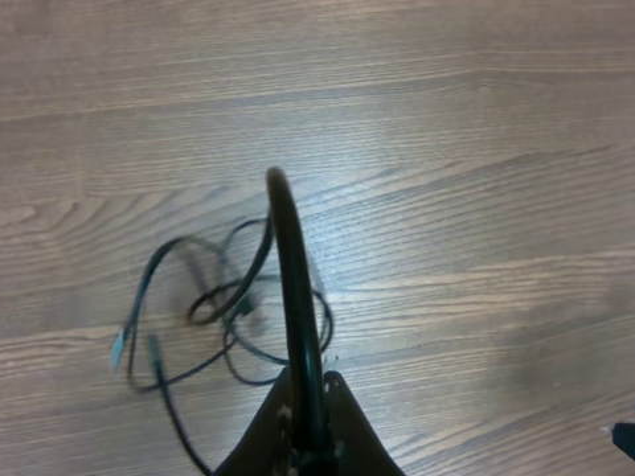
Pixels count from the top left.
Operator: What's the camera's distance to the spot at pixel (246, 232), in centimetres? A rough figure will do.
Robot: Approximately 44 centimetres.
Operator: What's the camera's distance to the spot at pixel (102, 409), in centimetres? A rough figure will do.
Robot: Approximately 41 centimetres.
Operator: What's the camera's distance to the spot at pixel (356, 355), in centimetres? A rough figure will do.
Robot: Approximately 45 centimetres.
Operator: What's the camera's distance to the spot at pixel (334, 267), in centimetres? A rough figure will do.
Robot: Approximately 45 centimetres.
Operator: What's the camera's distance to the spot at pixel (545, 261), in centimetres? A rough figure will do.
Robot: Approximately 48 centimetres.
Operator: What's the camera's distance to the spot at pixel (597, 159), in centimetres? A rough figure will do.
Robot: Approximately 50 centimetres.
